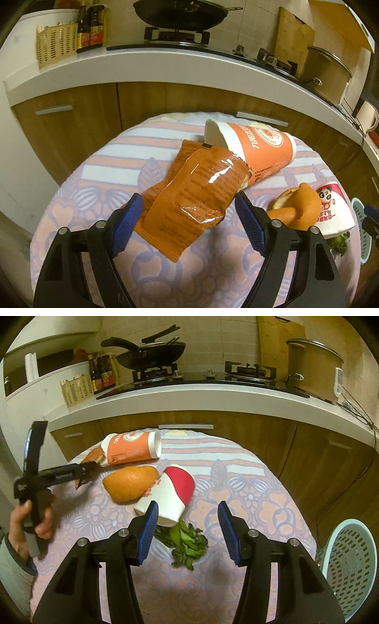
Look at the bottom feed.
1. Find the distance between the orange peel located at <130, 484> and the camera. Use centimeters.
Approx. 19.4 cm
2. Find the distance between the stove located at <193, 378> and the camera. Use centimeters.
Approx. 38.4 cm
3. Find the distance between the kitchen counter located at <189, 399> and the camera. Use centimeters.
Approx. 30.2 cm
4. Find the distance between pixel <266, 388> and the camera. Use centimeters.
Approx. 30.3 cm
5. Find the distance between pixel <174, 521> and the camera. Use centimeters.
Approx. 13.5 cm
6. Find the distance between the red-and-white cup located at <170, 496> and the camera. Use centimeters.
Approx. 15.6 cm
7. Let me know how far beyond pixel <250, 551> pixel <223, 446> sits along the viewing direction. Use centimeters.
Approx. 22.3 cm
8. What's the distance from my viewpoint to pixel <125, 490> in centimeters?
Approx. 19.3 cm
